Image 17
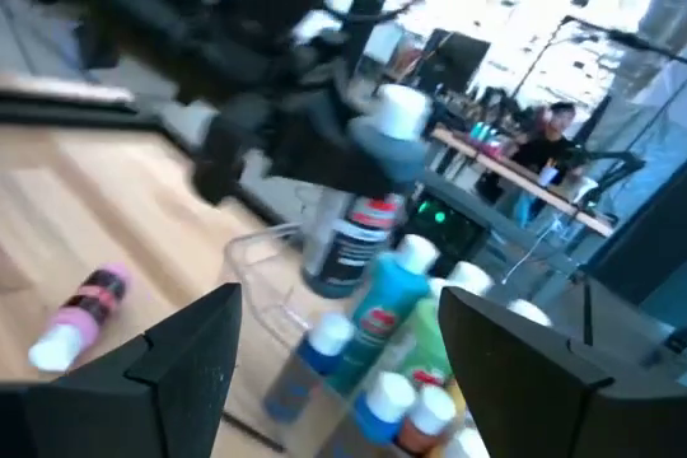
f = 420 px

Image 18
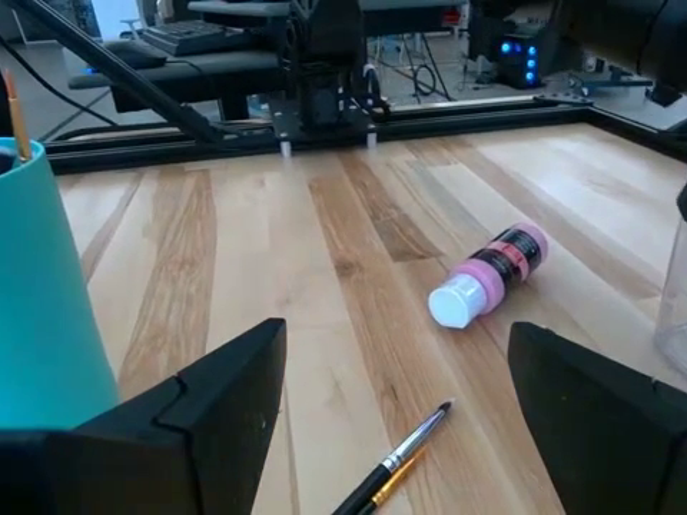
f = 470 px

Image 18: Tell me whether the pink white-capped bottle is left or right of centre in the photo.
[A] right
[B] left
[A]
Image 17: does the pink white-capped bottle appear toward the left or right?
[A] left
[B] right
[A]
